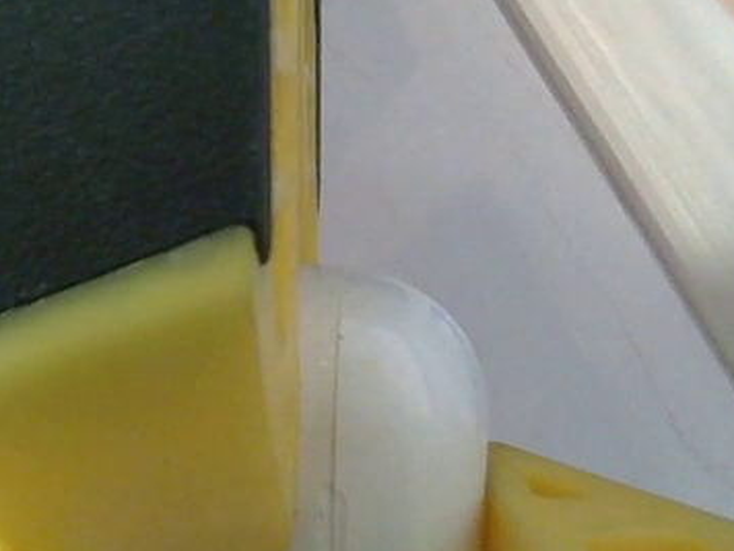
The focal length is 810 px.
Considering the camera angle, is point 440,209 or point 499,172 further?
point 499,172

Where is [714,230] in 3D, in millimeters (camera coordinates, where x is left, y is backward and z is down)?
(-222, -555, -31)

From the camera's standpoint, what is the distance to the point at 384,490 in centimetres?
7.5

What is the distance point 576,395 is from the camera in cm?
46.1

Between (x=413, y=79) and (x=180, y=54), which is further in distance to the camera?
(x=413, y=79)

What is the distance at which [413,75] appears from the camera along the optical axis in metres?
0.53

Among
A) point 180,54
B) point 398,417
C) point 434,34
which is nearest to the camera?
point 180,54

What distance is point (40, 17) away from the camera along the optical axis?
44 mm

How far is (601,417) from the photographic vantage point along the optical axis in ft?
1.52

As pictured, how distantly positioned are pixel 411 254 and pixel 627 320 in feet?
0.49

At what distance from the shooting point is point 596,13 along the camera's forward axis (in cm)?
59.7

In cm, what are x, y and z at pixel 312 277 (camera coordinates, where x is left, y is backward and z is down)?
(0.5, -8.0, 0.0)

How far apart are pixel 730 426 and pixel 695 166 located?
165 millimetres

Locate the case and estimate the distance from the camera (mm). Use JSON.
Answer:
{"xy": [396, 481], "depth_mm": 75}

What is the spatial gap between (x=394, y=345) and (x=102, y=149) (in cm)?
3.7

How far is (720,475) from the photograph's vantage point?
48.6cm

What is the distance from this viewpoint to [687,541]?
76 mm

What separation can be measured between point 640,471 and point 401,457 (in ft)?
1.36
